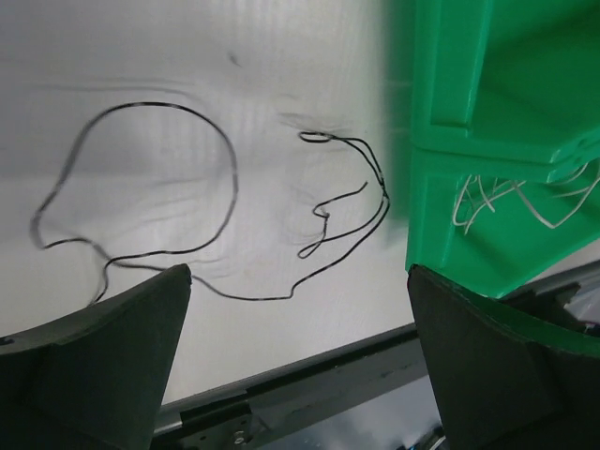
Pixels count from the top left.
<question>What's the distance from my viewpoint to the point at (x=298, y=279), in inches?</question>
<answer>10.7</answer>
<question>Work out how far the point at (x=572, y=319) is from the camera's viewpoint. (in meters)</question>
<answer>0.562</answer>
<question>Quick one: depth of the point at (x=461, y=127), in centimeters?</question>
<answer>17.7</answer>
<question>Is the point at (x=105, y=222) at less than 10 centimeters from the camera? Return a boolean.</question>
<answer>False</answer>
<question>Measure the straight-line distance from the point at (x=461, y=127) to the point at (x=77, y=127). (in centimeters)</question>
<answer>17.0</answer>
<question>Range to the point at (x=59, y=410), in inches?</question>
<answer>2.8</answer>
